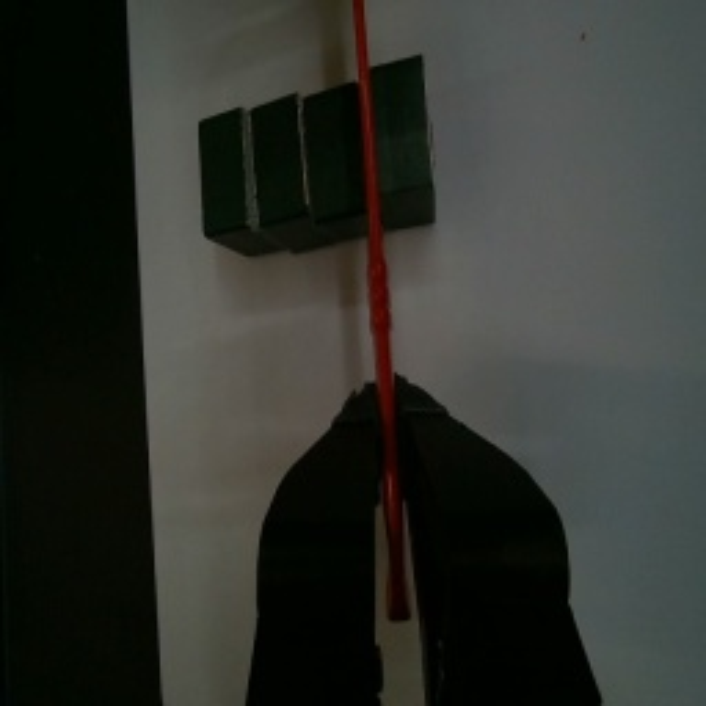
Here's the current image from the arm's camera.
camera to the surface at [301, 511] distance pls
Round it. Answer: ~8 centimeters
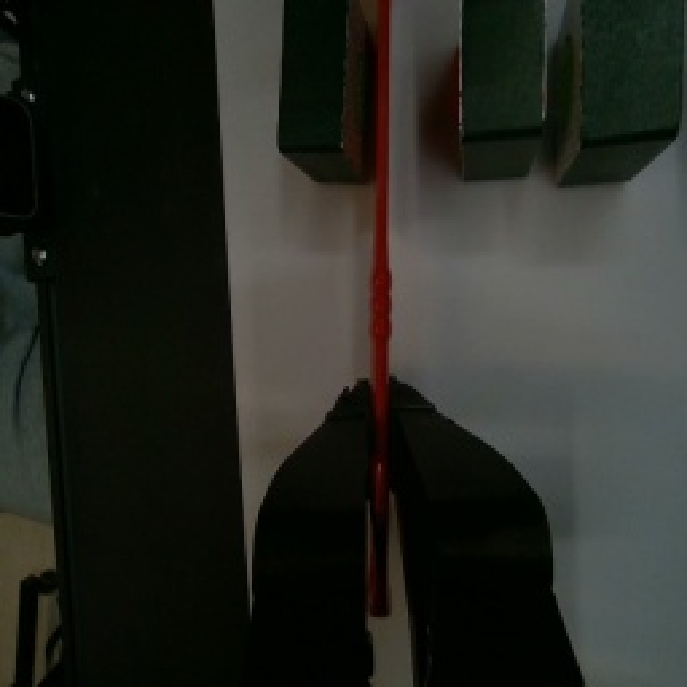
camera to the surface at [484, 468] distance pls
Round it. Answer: ~8 centimeters
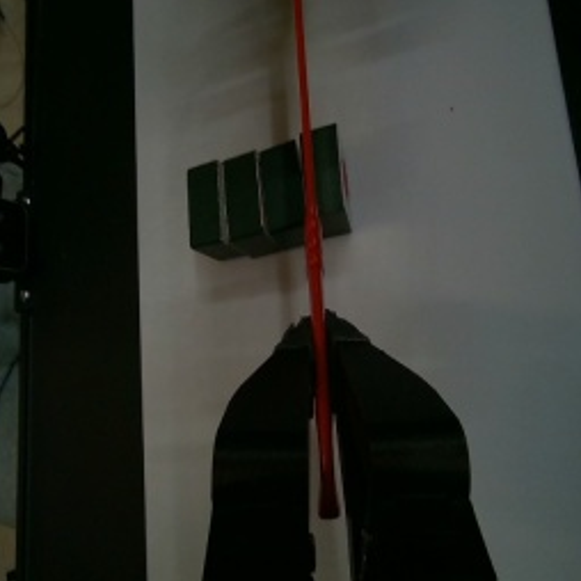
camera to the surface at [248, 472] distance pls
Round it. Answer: ~7 centimeters
